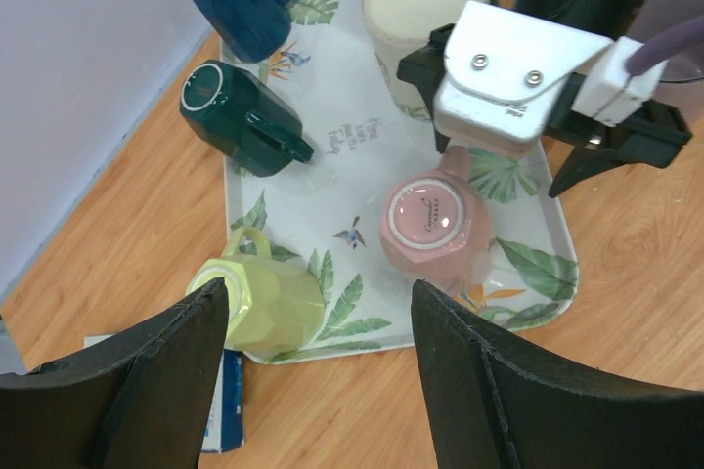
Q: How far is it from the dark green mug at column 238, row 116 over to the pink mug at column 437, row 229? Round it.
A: Approx. 21 centimeters.
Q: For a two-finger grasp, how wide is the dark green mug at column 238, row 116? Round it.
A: Approx. 7 centimeters.
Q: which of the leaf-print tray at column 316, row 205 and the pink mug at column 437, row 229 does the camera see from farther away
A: The leaf-print tray.
